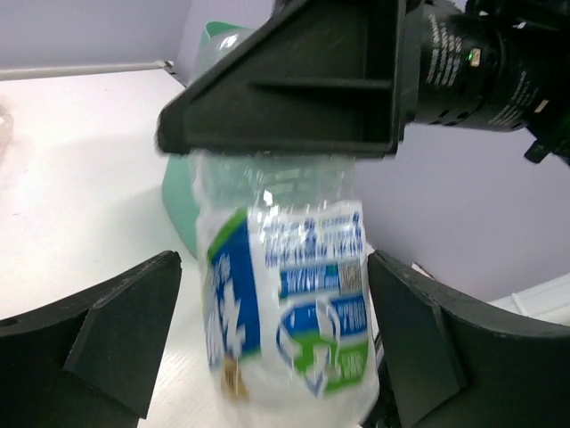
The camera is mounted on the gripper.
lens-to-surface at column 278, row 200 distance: 13.6 centimeters
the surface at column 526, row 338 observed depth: 5.3 centimeters
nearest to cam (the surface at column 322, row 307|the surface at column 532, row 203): the surface at column 322, row 307
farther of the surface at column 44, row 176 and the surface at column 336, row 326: the surface at column 44, row 176
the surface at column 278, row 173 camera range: 13.9 centimeters
